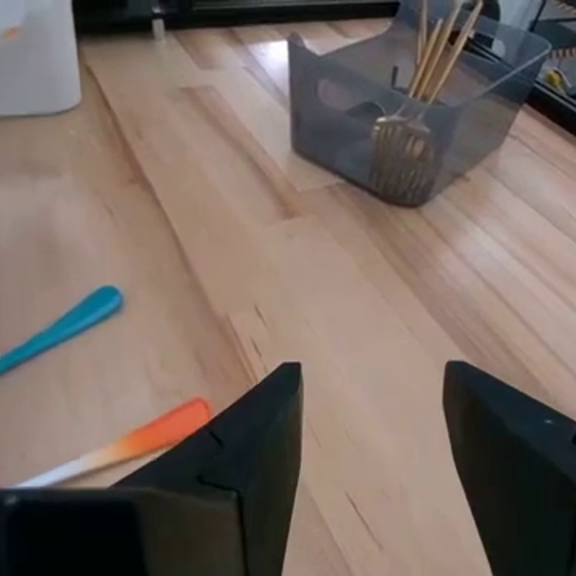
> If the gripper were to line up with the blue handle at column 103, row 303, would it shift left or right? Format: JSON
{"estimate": "left"}
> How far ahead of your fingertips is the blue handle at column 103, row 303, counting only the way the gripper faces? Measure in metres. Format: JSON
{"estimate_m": 0.153}
